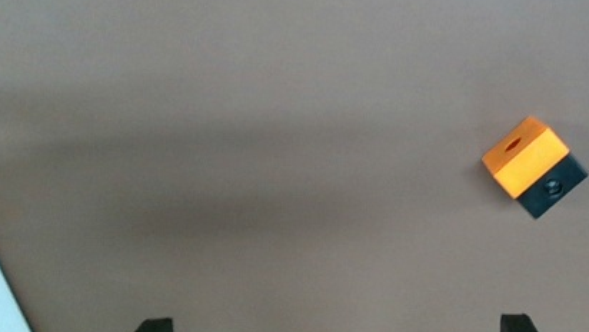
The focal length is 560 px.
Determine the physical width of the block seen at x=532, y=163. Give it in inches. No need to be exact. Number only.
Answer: 3
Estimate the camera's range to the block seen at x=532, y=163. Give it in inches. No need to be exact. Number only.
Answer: 21
